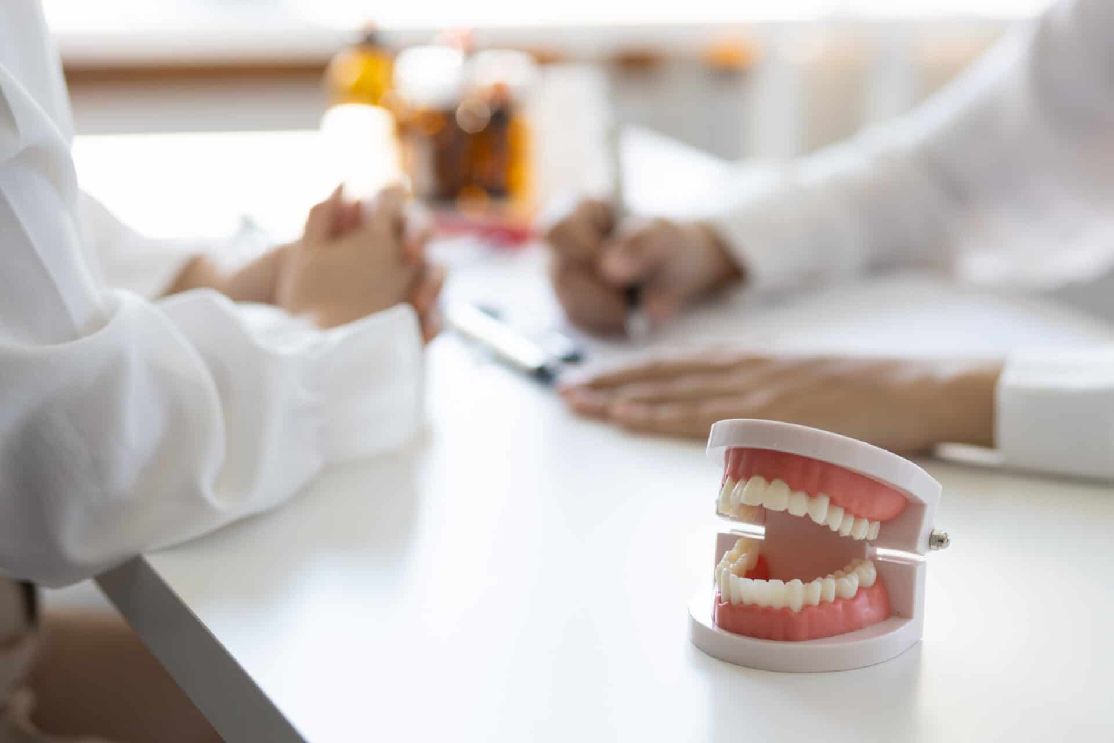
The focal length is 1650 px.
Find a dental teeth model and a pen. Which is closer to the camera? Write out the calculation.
Dental teeth model: at (807, 549), depth ~ 51.3 cm
Pen: at (621, 214), depth ~ 87.3 cm
Depths: 51.3 < 87.3
Closer to the camera: dental teeth model
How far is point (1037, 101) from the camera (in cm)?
88.7
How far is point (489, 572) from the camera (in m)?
0.550
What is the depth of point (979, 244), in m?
0.960
